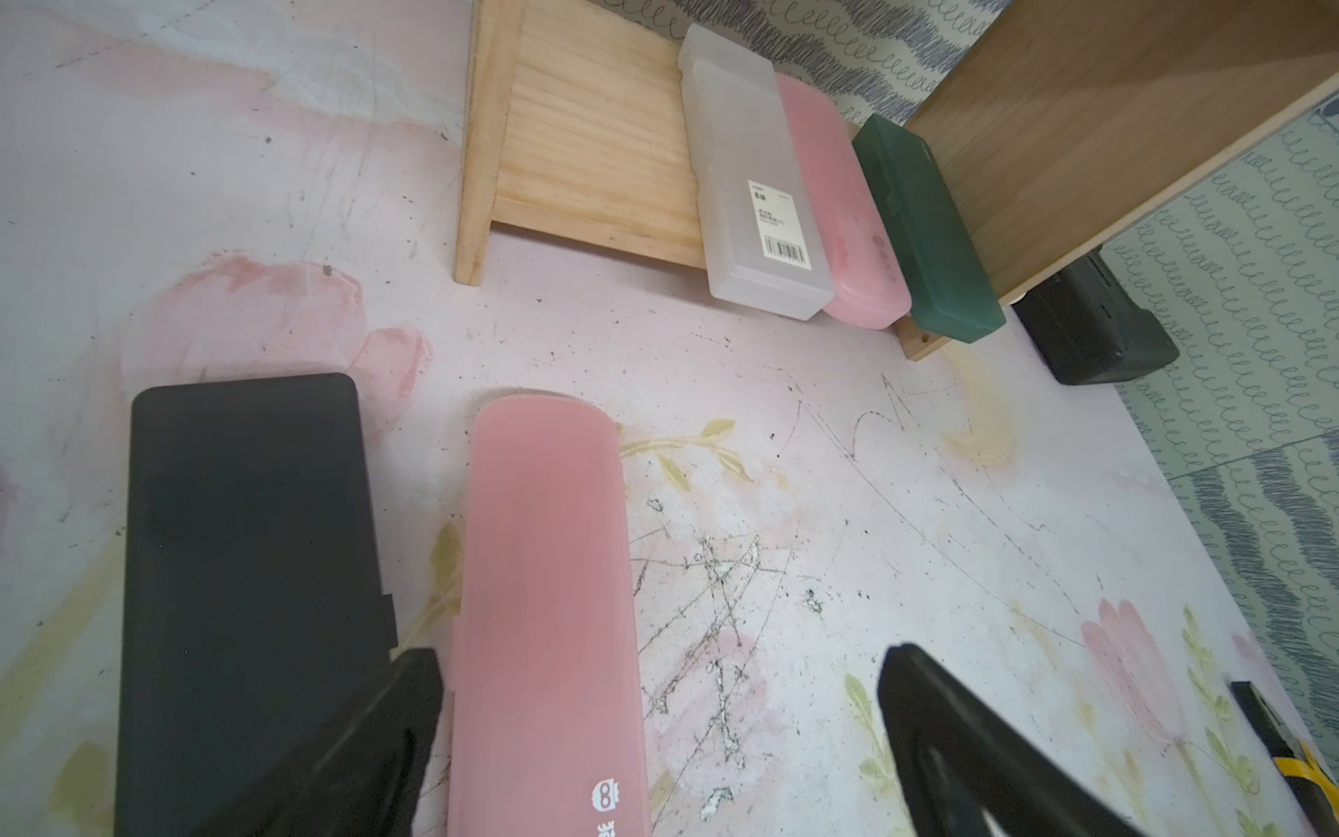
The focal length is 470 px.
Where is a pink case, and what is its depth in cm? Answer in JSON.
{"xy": [546, 681], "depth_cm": 19.0}
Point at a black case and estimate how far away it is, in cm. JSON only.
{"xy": [1104, 341], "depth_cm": 50.8}
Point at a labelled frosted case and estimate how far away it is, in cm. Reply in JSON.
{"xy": [760, 231], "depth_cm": 25.8}
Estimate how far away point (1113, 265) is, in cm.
70.0
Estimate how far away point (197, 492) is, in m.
0.162
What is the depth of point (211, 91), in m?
0.258
